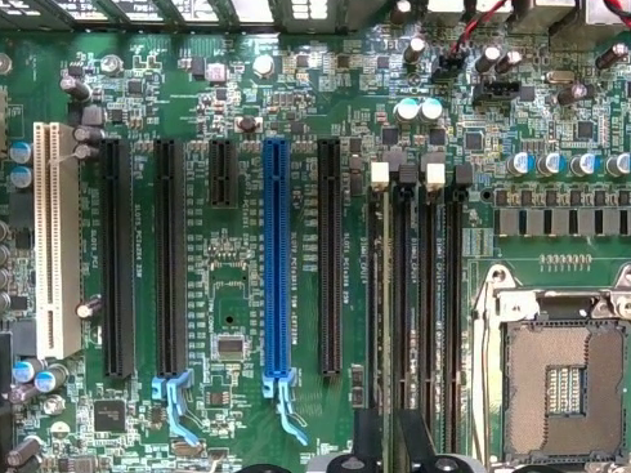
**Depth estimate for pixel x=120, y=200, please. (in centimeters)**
Looking through the camera, pixel x=120, y=200 is about 20.0 centimeters away.

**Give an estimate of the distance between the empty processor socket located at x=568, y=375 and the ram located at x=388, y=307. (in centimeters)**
The distance from the empty processor socket located at x=568, y=375 to the ram located at x=388, y=307 is 8.0 centimeters.

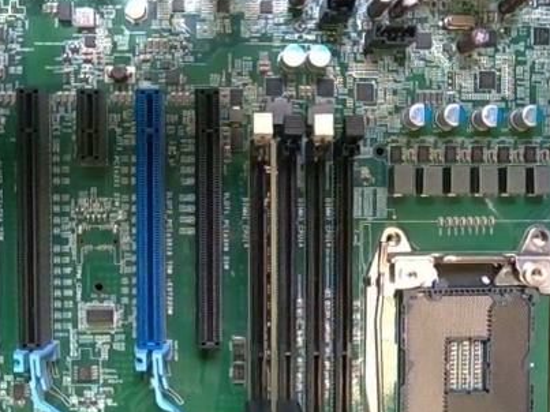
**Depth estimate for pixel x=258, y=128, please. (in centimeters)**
Looking through the camera, pixel x=258, y=128 is about 17.8 centimeters away.

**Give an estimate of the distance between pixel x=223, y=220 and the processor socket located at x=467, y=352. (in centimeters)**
The distance from pixel x=223, y=220 to the processor socket located at x=467, y=352 is 10.4 centimeters.

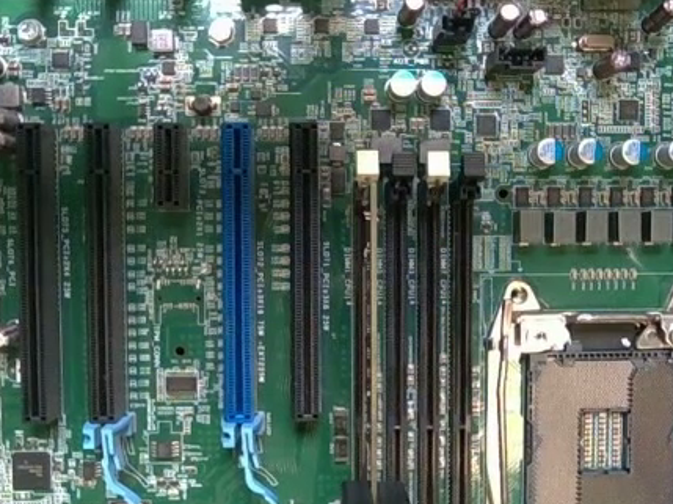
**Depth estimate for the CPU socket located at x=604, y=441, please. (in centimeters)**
Looking through the camera, the CPU socket located at x=604, y=441 is about 20.0 centimeters away.

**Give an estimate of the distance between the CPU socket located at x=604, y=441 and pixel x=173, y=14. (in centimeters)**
The distance from the CPU socket located at x=604, y=441 to pixel x=173, y=14 is 19.5 centimeters.

